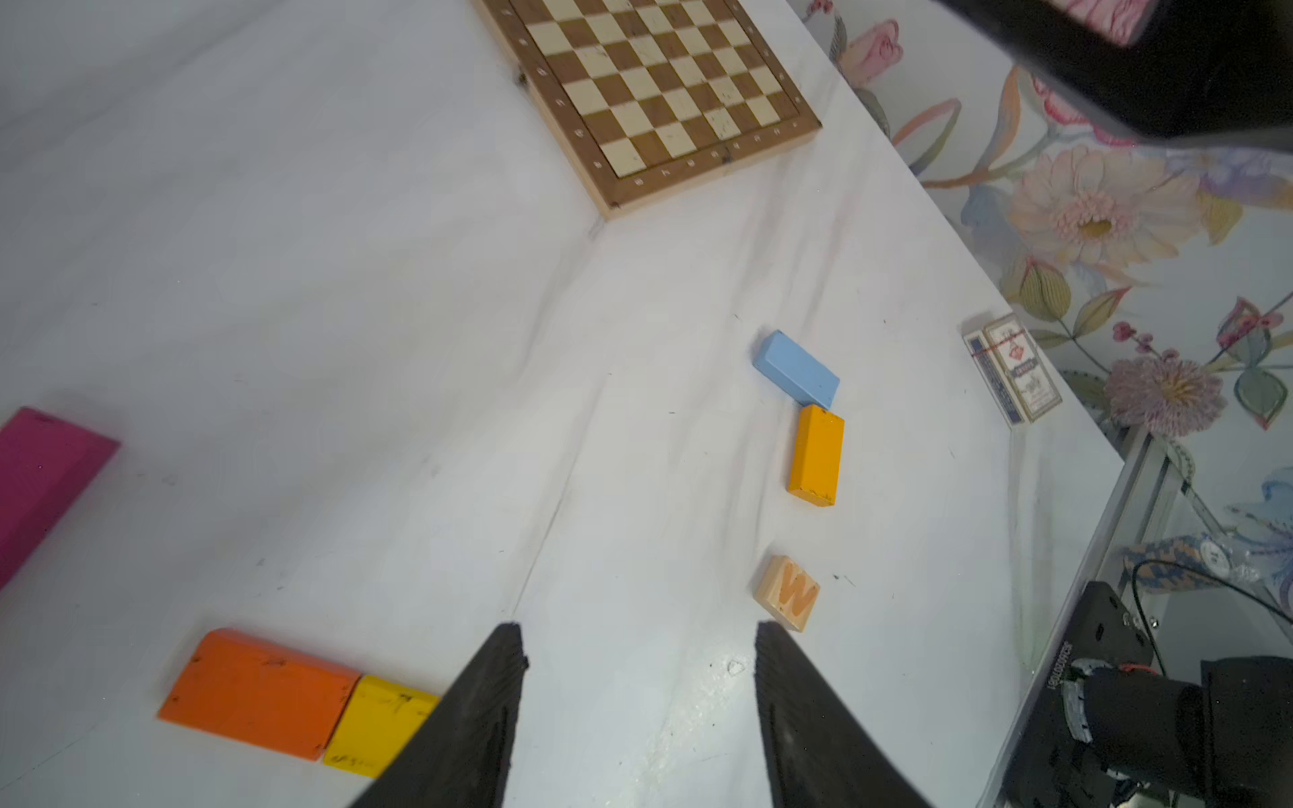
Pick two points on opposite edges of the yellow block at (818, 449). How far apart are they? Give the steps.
Physical span ≈ 6.2 cm
Edge pixels: (809, 502), (826, 410)
Apparent span = √((826 - 809)² + (502 - 410)²) = 94 px
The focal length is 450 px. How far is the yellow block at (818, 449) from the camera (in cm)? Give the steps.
Distance = focal length × physical span / apparent span = 450 × 6.2 / 94 = 29.7 cm
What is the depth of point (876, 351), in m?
0.379
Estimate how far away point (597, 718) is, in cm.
23.3
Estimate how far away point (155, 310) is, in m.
0.217
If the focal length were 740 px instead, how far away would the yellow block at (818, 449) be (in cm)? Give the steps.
Distance = focal length × physical span / apparent span = 740 × 6.2 / 94 = 48.8 cm
